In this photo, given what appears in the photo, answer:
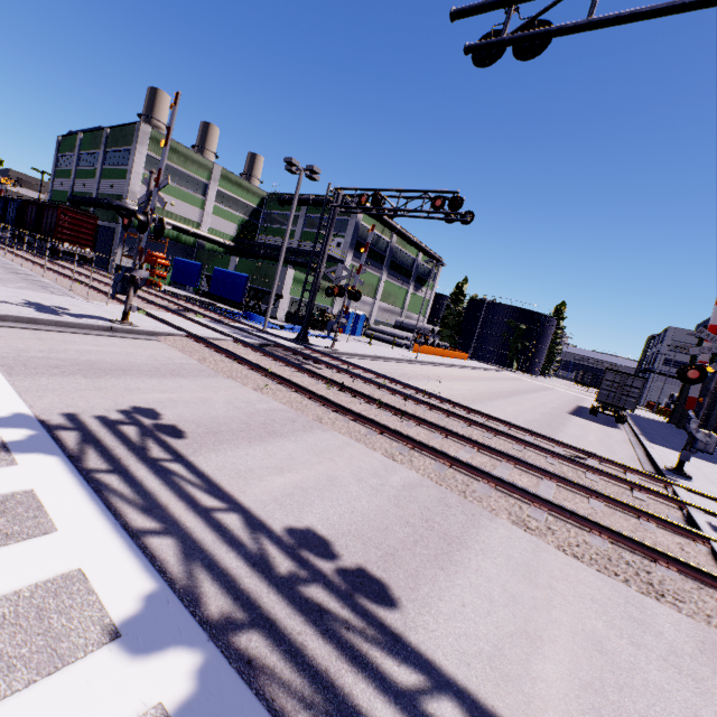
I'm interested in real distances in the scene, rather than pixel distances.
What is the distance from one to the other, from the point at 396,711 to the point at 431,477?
453 cm

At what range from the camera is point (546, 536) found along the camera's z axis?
5.83m

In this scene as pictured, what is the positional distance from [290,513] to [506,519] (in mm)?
3772

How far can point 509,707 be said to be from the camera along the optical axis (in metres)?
2.85

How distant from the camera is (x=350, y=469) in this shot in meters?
6.37

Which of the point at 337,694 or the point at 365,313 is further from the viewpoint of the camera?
the point at 365,313

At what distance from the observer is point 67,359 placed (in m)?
8.12

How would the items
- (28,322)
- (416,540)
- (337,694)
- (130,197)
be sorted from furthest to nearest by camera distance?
(130,197) → (28,322) → (416,540) → (337,694)

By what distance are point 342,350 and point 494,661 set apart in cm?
1991

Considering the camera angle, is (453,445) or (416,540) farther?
(453,445)

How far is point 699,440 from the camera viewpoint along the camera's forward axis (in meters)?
12.1

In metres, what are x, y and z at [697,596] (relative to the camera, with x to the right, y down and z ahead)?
(4.79, 3.36, 5.06)

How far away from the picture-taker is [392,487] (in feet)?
20.1

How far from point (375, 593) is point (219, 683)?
5.45 feet

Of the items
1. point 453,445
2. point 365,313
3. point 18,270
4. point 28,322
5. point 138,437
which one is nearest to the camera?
point 138,437

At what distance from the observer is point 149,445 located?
5.35 metres

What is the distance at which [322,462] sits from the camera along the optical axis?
638cm

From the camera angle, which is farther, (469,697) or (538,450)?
(538,450)

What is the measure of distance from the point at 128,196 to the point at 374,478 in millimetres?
41775

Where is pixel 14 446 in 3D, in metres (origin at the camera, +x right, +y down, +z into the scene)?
(-4.28, 1.09, 4.45)

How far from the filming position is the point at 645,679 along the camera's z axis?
11.5ft

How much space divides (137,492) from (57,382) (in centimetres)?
407

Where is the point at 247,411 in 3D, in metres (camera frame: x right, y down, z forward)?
(-2.45, 1.17, 7.88)
